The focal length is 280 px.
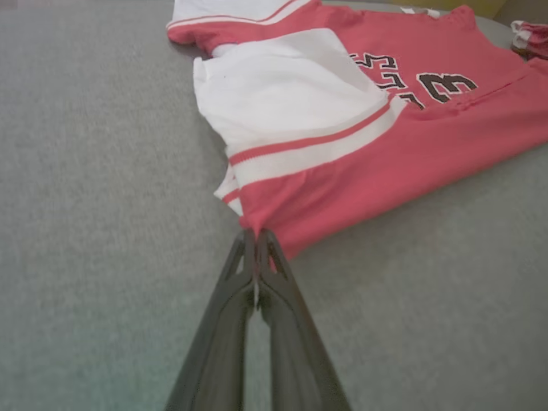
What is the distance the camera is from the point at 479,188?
8.47 inches

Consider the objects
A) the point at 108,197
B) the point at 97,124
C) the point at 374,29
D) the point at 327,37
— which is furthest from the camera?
the point at 374,29

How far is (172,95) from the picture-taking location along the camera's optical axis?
0.624 ft

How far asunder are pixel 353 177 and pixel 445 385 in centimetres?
11.8

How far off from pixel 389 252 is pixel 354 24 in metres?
0.270

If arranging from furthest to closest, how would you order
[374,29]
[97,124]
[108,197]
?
[374,29] → [97,124] → [108,197]

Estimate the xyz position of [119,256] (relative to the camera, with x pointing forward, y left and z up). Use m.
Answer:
(0.126, 0.073, -0.024)

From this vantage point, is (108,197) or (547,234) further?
(547,234)

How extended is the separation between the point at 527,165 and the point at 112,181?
32.7 centimetres

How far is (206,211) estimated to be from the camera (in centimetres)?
14.9

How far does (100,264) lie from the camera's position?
0.401 ft

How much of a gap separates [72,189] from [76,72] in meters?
0.103

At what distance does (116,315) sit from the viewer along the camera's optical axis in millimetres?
113

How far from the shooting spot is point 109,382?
0.101 metres

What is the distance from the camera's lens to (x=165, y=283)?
12.5 centimetres

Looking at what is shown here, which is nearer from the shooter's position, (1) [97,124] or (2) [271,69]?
(1) [97,124]

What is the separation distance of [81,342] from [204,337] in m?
0.082

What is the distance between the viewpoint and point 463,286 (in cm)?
17.0

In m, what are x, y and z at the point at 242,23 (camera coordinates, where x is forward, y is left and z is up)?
(0.253, 0.028, 0.164)

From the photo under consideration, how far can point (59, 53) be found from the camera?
0.195 m

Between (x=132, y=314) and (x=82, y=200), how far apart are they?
0.066 m

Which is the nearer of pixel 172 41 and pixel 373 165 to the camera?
pixel 373 165

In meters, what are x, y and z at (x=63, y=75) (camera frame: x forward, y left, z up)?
(0.182, 0.145, 0.091)
